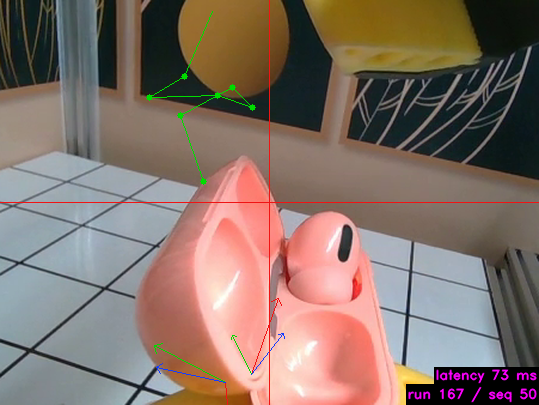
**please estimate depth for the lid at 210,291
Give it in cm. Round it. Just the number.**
6

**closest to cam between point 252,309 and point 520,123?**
point 252,309

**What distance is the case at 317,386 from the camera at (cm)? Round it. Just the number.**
7

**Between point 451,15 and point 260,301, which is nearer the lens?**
point 260,301

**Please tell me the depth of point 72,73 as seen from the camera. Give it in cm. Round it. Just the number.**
80

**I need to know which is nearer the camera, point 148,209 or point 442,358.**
point 442,358

